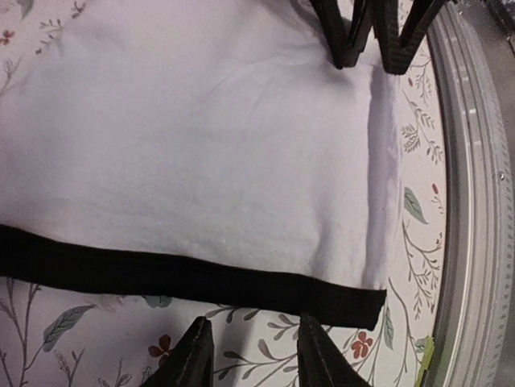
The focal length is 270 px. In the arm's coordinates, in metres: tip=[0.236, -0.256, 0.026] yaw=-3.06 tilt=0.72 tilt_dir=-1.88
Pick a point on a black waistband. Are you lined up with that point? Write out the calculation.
Black waistband: pixel (30, 258)
Going straight down, the gripper lands at: (241, 316)
Offset right in the image ≈ -0.094 m
Offset up in the image ≈ 0.022 m
Image right, in the arm's axes = (cos(yaw), sin(yaw)) = (cos(-3.06), sin(-3.06)) = (-0.997, -0.082)
Image up, in the arm's axes = (-sin(yaw), cos(yaw)) = (0.082, -0.997)
Move = offset right * image right + offset up * image up = -0.094 * (-0.997, -0.082) + 0.022 * (0.082, -0.997) = (0.096, -0.014) m
Target = tip + move = (0.236, -0.256) + (0.096, -0.014) = (0.332, -0.270) m
Distance to move = sqrt(0.096^2 + (-0.014)^2) = 0.097 m
Lined up (within 0.02 m)? 0.097 >= 0.02, so no
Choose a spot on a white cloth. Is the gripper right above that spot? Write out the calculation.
White cloth: pixel (197, 129)
Going straight down, the gripper lands at: (241, 316)
Offset right in the image ≈ -0.021 m
Offset up in the image ≈ 0.084 m
Image right, in the arm's axes = (cos(yaw), sin(yaw)) = (cos(-3.06), sin(-3.06)) = (-0.997, -0.082)
Image up, in the arm's axes = (-sin(yaw), cos(yaw)) = (0.082, -0.997)
Move = offset right * image right + offset up * image up = -0.021 * (-0.997, -0.082) + 0.084 * (0.082, -0.997) = (0.028, -0.082) m
Target = tip + move = (0.236, -0.256) + (0.028, -0.082) = (0.264, -0.338) m
Distance to move = sqrt(0.028^2 + (-0.082)^2) = 0.087 m
Lined up (within 0.02 m)? 0.087 >= 0.02, so no
